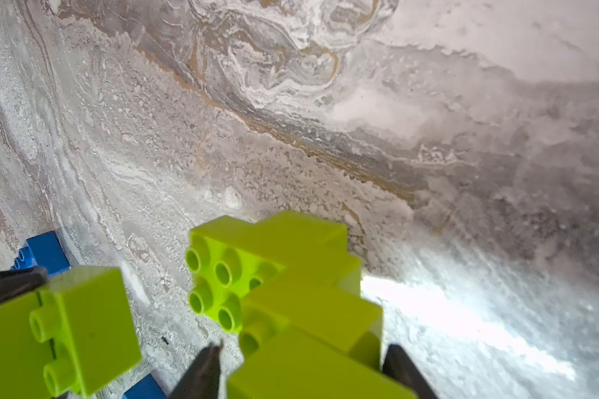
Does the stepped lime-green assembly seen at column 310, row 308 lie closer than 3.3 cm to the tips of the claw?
Yes.

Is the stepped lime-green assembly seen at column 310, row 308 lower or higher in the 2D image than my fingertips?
Higher.

